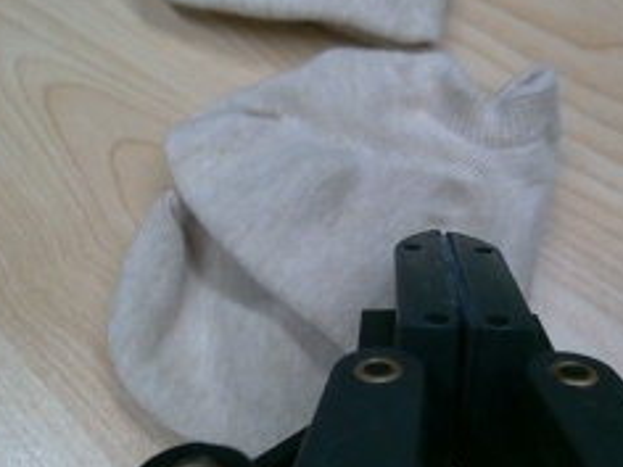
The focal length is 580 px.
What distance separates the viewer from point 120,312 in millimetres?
126

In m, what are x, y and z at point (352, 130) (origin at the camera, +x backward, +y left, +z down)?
(-0.136, -0.010, -0.024)

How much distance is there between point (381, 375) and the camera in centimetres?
7.1

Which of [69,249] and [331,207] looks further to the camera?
[69,249]

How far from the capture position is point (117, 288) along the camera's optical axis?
0.130 metres

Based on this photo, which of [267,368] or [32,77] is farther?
[32,77]

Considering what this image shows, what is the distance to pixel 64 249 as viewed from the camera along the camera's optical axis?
139mm

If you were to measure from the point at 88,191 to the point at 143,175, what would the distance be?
0.043 ft

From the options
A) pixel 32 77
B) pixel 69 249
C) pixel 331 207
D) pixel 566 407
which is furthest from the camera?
pixel 32 77

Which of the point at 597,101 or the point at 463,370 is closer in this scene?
the point at 463,370

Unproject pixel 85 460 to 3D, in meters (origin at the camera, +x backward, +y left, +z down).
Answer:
(-0.113, 0.042, 0.043)

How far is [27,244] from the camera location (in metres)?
0.141

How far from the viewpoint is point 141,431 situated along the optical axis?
0.379 feet

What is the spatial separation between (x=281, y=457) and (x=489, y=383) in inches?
1.17

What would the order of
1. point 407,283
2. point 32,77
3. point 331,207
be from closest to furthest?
1. point 407,283
2. point 331,207
3. point 32,77

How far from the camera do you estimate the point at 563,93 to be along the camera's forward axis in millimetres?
153

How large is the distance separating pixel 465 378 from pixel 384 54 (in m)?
0.098

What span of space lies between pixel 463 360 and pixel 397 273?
1.8 centimetres

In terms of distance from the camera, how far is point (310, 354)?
0.099 metres

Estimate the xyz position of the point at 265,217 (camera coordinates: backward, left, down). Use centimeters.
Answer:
(-11.2, 0.8, -0.3)

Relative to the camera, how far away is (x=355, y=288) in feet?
0.351

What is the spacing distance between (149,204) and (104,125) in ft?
0.098

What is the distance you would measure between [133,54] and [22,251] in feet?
0.216
